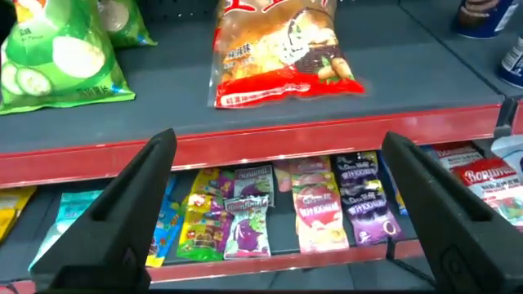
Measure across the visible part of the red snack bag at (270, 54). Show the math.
True span ≈ 14.7 cm
Edge pixels: (213, 54), (341, 54)
Apparent span = 341 - 213 = 128 px
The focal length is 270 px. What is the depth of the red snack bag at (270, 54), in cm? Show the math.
Depth = focal length × true span / apparent span = 270 × 14.7 / 128 = 31.0 cm
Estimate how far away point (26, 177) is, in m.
0.300
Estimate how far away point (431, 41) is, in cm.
38.8
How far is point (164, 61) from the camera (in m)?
0.392
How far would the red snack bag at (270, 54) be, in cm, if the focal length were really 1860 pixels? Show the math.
Depth = focal length × true span / apparent span = 1860 × 14.7 / 128 = 213.6 cm
